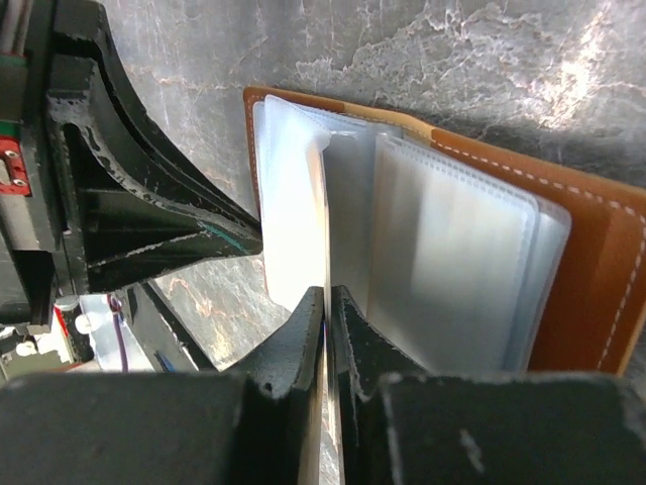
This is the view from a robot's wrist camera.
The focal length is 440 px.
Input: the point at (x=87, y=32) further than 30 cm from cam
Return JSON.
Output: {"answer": false}
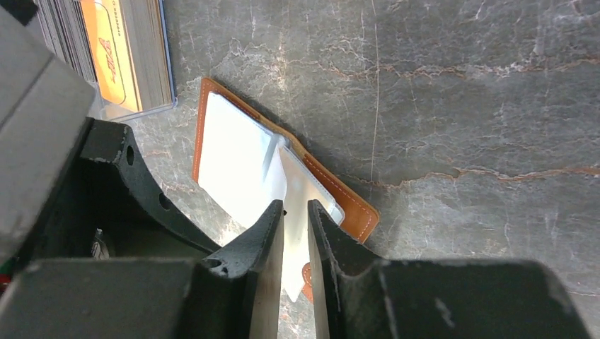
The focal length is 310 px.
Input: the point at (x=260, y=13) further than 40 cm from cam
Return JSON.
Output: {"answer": false}
